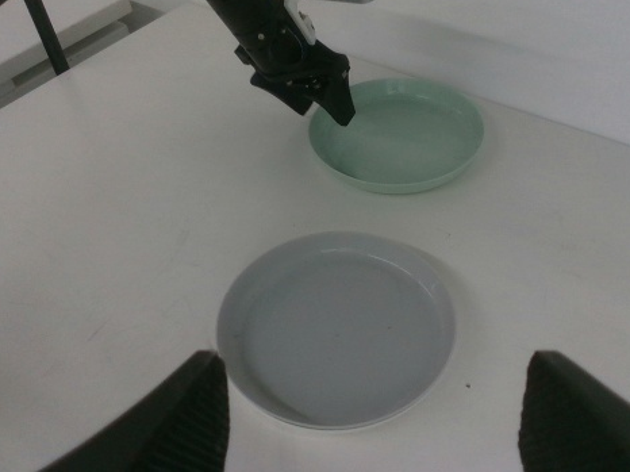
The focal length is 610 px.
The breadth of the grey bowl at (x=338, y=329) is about 18.5cm.
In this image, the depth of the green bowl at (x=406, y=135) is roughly 64.1cm.
